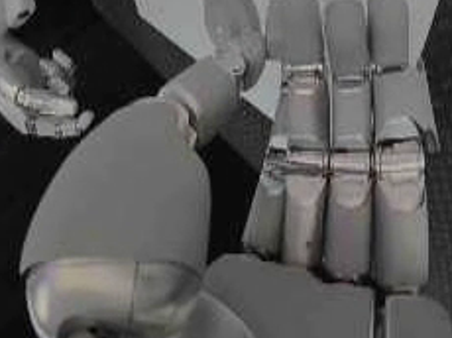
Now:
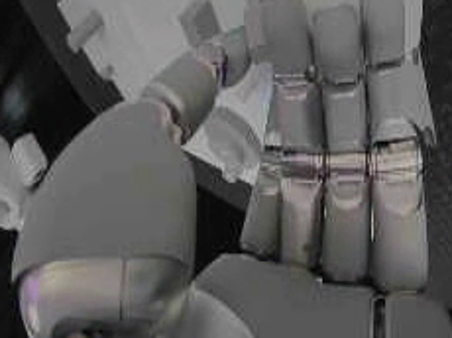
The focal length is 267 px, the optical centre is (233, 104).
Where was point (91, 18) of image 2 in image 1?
out of view
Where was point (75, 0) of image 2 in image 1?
out of view
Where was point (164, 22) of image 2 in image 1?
out of view
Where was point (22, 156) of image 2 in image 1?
out of view
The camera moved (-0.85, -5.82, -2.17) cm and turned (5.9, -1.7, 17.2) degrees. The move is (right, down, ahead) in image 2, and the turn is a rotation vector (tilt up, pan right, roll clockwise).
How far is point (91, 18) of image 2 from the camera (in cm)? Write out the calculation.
Match in image 1: out of view, so can't triangulate
Depth ~ 22.2 cm
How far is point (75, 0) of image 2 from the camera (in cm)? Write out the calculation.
Match in image 1: out of view, so can't triangulate
Depth ~ 24.9 cm
